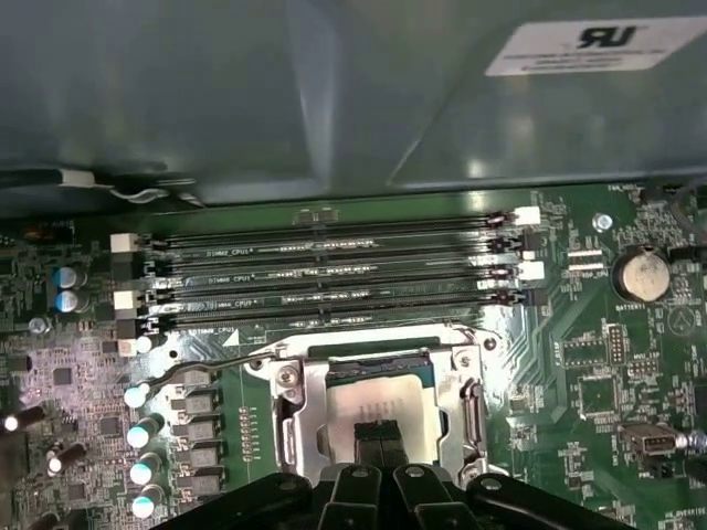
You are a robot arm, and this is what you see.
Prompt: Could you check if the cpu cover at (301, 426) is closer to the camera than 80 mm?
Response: Nope

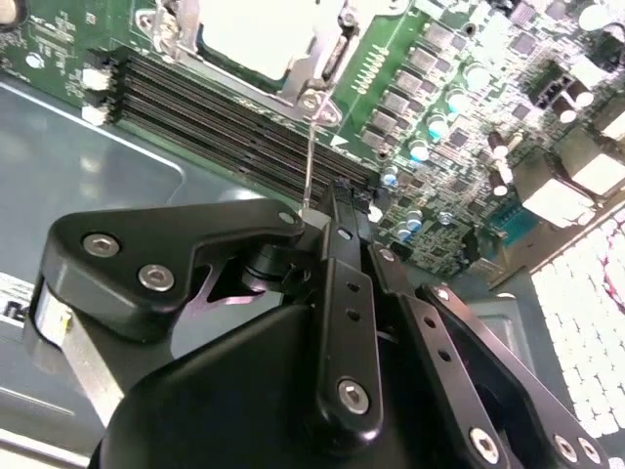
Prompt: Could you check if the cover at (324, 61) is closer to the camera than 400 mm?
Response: Yep

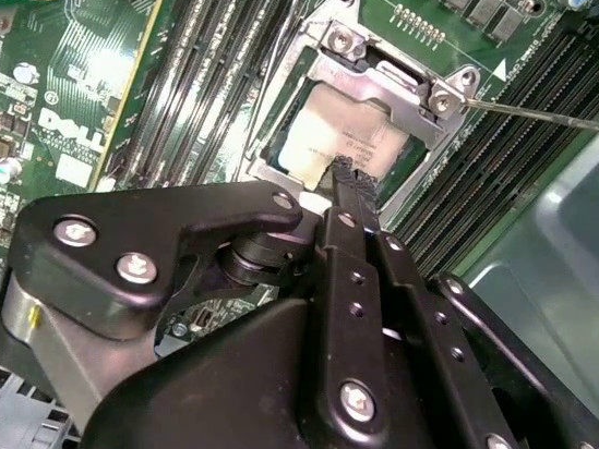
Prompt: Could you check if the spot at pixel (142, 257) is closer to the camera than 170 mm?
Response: Yep

